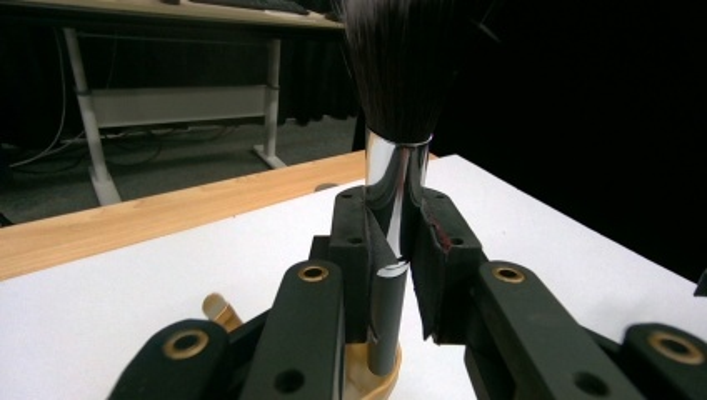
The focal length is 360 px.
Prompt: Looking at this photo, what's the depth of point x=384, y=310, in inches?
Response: I'd estimate 3.8 in.

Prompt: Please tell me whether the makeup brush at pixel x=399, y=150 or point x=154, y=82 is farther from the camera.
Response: Point x=154, y=82 sits farther back.

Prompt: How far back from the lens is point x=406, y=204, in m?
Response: 0.090 m from the camera.

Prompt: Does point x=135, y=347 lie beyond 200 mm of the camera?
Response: yes

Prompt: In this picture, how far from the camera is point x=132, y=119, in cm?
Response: 143.9 cm.

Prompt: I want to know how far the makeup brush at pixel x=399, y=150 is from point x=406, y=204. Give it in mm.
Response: Straight line: 15 mm.

